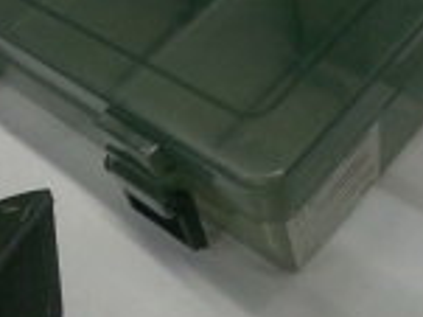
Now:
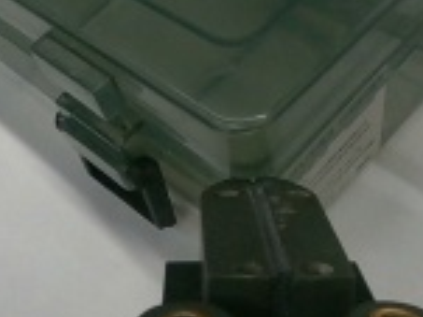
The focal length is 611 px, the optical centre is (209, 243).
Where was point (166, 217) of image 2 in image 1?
[200, 241]
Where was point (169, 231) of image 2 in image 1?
[202, 253]
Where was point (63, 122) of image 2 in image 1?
[111, 164]
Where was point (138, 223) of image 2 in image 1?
[176, 246]
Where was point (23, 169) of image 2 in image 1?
[76, 205]
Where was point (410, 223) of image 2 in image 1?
[408, 235]
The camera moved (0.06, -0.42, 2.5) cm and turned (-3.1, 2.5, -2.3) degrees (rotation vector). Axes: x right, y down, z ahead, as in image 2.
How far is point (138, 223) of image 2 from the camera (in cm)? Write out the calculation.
Match in image 1: (176, 246)
Lens distortion: small
Corrected for the turn = (176, 246) rotated by (3.1, -2.5, 2.3) degrees = (150, 211)
Disparity in x = 150 - 138 = 12 px
Pixels from centre = 150 - 209 = -59 px
Depth = (focal length · move right - pixels from centre · move ahead) / disparity = (611 · 0.06 - (-59) · 2.5) / 12 = (36.66 - (-147.5)) / 12 = 184.16 / 12 = 15.3 cm
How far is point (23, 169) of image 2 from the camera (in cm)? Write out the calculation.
Match in image 1: (76, 205)
Lens distortion: small
Corrected for the turn = (76, 205) rotated by (3.1, -2.5, 2.3) degrees = (49, 165)
Disparity in x = 49 - 23 = 26 px
Pixels from centre = 49 - 209 = -160 px
Depth = (focal length · move right - pixels from centre · move ahead) / disparity = (611 · 0.06 - (-160) · 2.5) / 26 = (36.66 - (-400)) / 26 = 436.66 / 26 = 16.8 cm
